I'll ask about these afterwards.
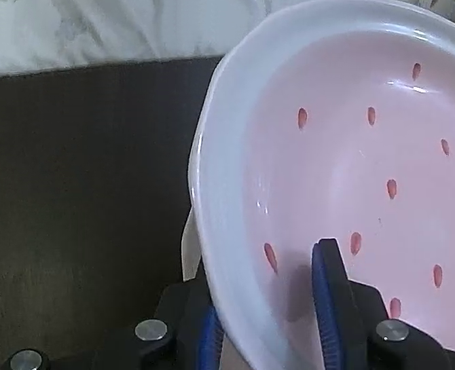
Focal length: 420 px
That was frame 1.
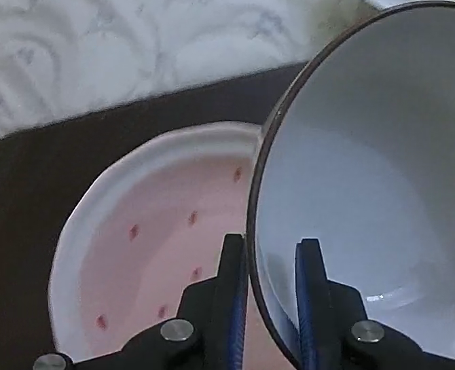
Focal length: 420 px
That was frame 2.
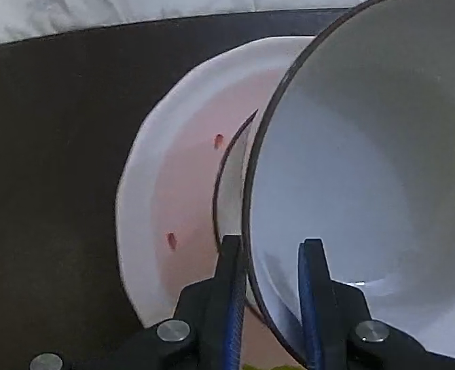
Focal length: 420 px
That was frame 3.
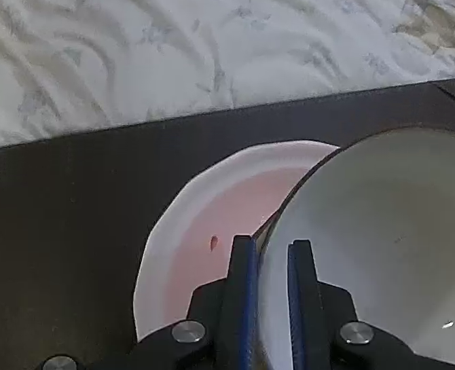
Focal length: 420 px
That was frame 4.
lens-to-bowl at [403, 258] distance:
15.1 cm
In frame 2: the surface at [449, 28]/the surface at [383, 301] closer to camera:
The surface at [449, 28]
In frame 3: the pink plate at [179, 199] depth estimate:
21.1 cm
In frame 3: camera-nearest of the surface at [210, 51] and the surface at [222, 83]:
The surface at [222, 83]
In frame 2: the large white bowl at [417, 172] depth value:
13.8 cm
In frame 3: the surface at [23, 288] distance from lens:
21.6 cm
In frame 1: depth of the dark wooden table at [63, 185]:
23.6 cm
